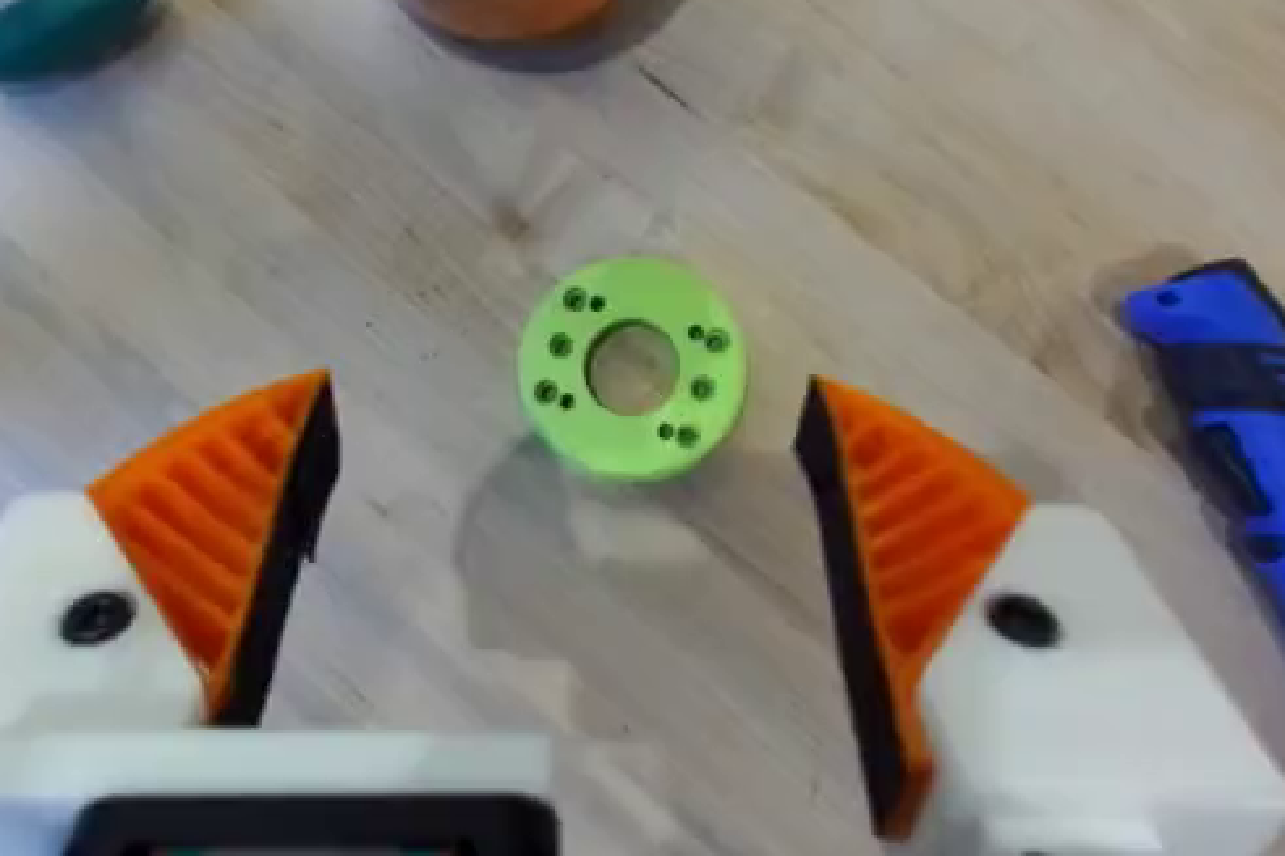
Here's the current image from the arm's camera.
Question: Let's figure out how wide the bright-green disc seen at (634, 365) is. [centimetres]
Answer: 8.7 centimetres

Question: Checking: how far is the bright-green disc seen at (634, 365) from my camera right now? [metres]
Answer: 0.389 metres

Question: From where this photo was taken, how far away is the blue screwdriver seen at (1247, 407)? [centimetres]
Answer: 33.7 centimetres

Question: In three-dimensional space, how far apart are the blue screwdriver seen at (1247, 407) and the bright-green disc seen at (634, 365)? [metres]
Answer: 0.218 metres

